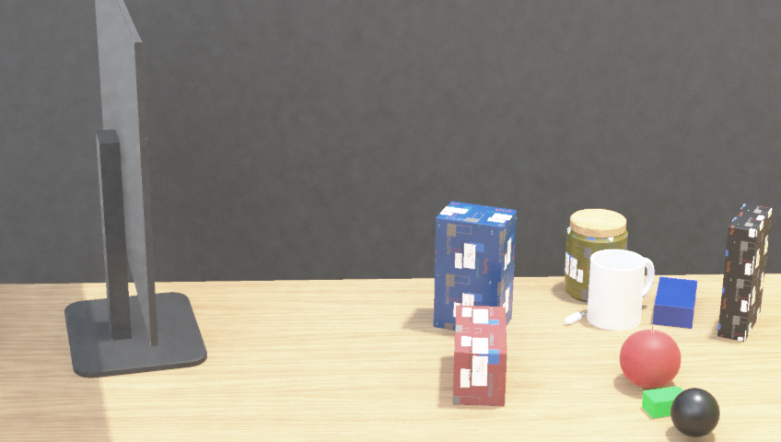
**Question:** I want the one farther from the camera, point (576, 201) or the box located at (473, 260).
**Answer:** point (576, 201)

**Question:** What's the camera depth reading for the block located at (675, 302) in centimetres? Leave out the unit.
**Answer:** 200

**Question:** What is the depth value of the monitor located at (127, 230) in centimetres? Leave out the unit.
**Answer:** 185

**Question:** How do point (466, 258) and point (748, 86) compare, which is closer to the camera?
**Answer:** point (466, 258)

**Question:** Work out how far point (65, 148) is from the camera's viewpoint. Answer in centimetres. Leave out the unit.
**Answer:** 230

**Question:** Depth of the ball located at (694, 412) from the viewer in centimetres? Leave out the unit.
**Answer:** 169

